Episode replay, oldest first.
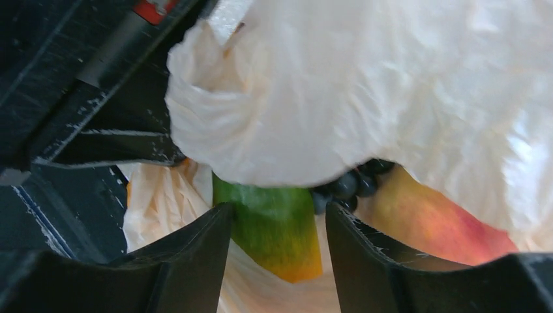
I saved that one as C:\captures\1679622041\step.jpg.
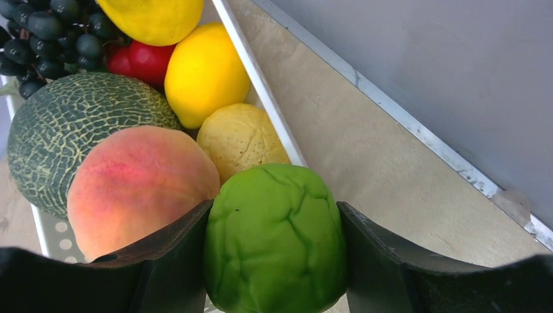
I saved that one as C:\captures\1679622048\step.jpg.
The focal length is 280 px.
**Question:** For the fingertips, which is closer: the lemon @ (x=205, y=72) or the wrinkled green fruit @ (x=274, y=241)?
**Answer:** the wrinkled green fruit

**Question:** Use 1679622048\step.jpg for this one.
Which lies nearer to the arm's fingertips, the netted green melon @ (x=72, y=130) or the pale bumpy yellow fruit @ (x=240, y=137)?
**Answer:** the pale bumpy yellow fruit

